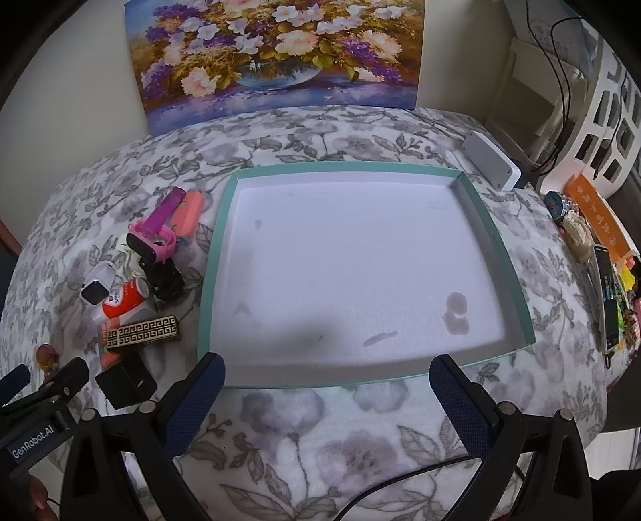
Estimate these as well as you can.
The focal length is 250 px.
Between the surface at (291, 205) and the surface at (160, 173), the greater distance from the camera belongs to the surface at (160, 173).
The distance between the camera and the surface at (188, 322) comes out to 20.3cm.
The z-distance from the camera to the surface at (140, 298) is 17.3cm.
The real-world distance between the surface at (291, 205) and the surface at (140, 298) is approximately 18.2cm.
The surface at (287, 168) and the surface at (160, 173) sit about 23.6cm from each other.
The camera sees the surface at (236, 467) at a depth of 14.6cm.
